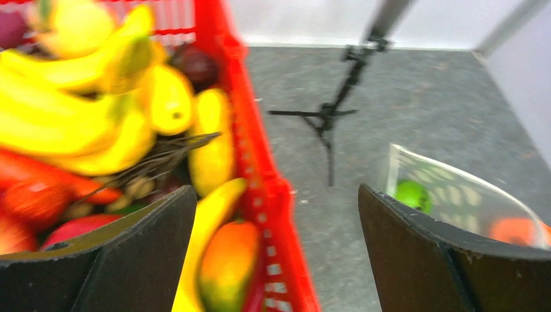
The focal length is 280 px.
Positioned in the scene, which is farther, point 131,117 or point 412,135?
point 412,135

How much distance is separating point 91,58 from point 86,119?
10.4 cm

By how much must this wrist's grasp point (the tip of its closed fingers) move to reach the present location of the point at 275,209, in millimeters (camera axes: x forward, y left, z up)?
(77, 1, -24)

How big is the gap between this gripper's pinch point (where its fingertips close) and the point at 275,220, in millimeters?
85

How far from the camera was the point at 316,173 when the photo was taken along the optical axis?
515 millimetres

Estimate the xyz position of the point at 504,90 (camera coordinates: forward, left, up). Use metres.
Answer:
(0.722, -0.583, 0.173)

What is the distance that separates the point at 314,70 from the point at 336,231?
357 millimetres

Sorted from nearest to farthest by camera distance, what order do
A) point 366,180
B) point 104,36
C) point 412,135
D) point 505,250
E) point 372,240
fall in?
point 505,250
point 372,240
point 104,36
point 366,180
point 412,135

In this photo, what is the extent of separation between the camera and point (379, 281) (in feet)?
0.39

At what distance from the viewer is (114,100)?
0.710 feet

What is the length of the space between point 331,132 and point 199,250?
389mm

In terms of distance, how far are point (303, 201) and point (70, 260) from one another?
17.23 inches

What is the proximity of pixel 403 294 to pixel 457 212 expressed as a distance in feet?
1.12

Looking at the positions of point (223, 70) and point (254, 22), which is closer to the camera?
point (223, 70)

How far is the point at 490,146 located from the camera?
0.62 m

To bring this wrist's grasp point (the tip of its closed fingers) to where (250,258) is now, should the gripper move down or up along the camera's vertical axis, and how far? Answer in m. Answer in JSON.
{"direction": "down", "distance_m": 0.067}

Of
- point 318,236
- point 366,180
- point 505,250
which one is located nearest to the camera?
point 505,250

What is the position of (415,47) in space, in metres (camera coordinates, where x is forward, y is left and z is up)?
(0.733, -0.356, 0.288)

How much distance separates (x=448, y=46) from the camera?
75.3 centimetres

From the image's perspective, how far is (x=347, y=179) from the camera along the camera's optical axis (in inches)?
20.51

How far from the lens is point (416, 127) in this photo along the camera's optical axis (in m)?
0.61

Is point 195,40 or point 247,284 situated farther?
point 195,40

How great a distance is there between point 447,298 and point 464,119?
70.0 cm

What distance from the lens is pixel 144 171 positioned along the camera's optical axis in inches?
11.09

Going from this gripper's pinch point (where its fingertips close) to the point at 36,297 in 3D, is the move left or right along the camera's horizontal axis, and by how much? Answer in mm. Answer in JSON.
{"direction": "left", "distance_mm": 45}

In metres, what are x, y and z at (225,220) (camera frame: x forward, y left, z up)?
(0.262, 0.051, -0.059)

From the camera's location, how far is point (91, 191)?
24.8 cm
